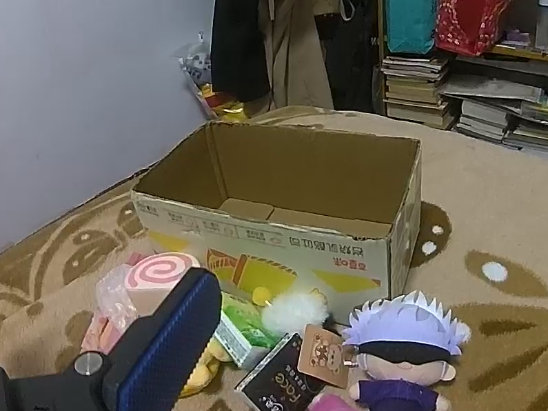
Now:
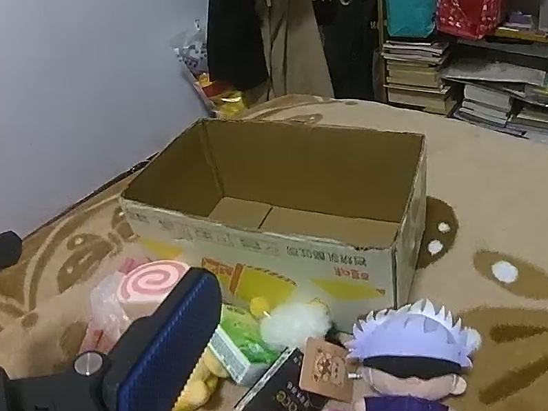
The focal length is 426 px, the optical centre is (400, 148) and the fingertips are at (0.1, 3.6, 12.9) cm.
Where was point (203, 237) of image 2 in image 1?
[210, 229]
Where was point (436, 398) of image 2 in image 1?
[427, 385]
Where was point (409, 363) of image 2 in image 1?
[401, 348]
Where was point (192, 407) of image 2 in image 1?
[194, 390]
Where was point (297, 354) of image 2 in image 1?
[296, 339]
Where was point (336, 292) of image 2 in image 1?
[335, 283]
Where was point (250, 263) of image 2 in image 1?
[254, 254]
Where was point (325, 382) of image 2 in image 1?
[322, 367]
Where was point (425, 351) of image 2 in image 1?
[417, 337]
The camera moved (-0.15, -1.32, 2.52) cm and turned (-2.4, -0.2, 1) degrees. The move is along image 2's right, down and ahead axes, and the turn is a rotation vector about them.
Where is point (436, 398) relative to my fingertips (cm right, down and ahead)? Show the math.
In image 1: (427, 385)
Lens distortion: too large to triangulate
Estimated depth ≈ 25.9 cm
Right of the camera ≈ 2.5 cm
Down from the camera ≈ 17.4 cm
From the fingertips = (right, down, depth) - fingertips = (2.5, 17.4, 25.9) - (0.1, 3.6, 12.9) = (2.4, 13.8, 13.0) cm
Between the fingers? no
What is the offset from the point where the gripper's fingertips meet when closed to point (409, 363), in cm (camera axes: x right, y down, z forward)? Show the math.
In image 1: (401, 348)
Lens distortion: too large to triangulate
Estimated depth ≈ 25.7 cm
Right of the camera ≈ 0.6 cm
Down from the camera ≈ 14.3 cm
From the fingertips = (right, down, depth) - fingertips = (0.6, 14.3, 25.7) - (0.1, 3.6, 12.9) = (0.5, 10.7, 12.8) cm
Between the fingers? no
